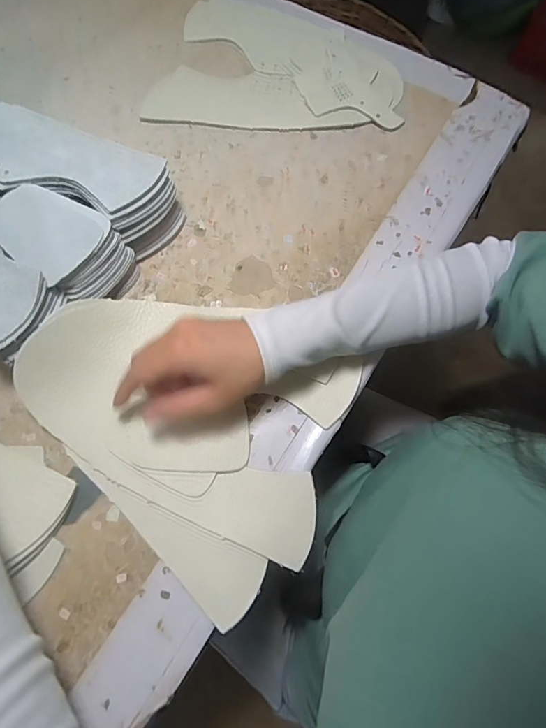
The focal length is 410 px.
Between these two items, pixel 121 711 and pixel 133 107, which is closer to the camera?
pixel 121 711

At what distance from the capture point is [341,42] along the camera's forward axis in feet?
1.459

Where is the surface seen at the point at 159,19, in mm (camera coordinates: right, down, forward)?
(-141, -430, 463)

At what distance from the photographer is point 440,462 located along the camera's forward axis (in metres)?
0.249

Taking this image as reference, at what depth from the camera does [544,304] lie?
0.983ft

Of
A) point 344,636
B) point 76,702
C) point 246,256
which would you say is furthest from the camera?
point 246,256

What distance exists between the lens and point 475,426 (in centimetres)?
24.7

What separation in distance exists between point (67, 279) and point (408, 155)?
0.365 meters

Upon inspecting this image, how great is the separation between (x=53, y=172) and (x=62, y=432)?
0.745 ft

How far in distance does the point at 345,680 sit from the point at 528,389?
0.575ft

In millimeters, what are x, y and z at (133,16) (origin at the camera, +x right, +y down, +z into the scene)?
(-175, -439, 467)

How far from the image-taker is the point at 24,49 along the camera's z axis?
0.459 meters

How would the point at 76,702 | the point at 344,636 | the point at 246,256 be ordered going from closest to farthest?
1. the point at 344,636
2. the point at 76,702
3. the point at 246,256

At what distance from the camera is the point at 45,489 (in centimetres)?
33.0

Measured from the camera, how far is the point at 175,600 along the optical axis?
0.325m

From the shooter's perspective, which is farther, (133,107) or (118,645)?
(133,107)

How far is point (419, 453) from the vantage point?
0.276 metres

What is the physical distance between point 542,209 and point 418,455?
1707mm

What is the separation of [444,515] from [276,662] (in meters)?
0.363

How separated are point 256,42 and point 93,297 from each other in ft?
1.211

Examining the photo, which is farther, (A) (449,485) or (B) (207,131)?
(B) (207,131)

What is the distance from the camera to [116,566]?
328 mm

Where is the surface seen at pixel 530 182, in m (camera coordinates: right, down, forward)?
(0.940, -0.672, 1.489)
